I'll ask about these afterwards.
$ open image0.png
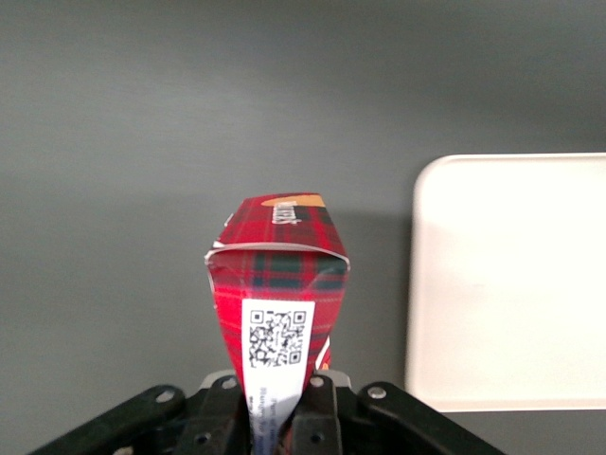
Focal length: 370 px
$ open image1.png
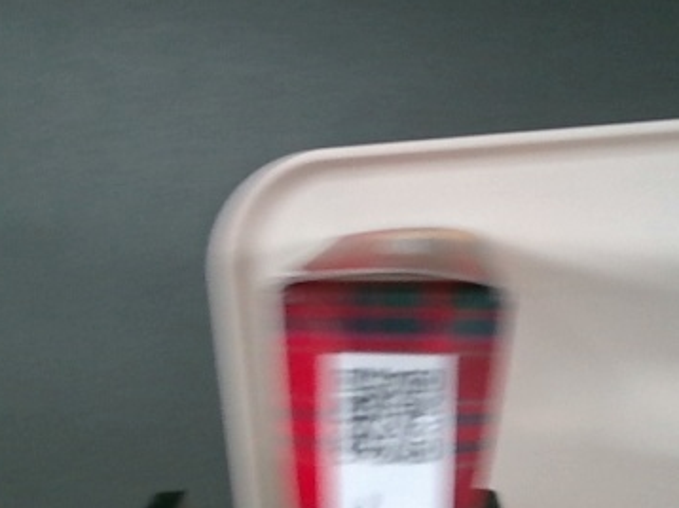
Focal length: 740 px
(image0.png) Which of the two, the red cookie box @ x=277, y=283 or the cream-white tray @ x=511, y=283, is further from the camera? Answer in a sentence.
Comparing how far the red cookie box @ x=277, y=283 and the cream-white tray @ x=511, y=283 are from the camera, the farther is the cream-white tray.
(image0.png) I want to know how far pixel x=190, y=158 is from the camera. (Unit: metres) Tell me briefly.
The distance between the lens and pixel x=190, y=158 is 0.342 metres.
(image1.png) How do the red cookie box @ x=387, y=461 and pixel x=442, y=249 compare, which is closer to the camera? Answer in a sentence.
In the depth comparison of the red cookie box @ x=387, y=461 and pixel x=442, y=249, the closer one is the red cookie box @ x=387, y=461.
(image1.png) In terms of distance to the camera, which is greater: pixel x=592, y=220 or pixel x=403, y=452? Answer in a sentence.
From the camera's viewpoint, the farther of pixel x=592, y=220 and pixel x=403, y=452 is pixel x=592, y=220.
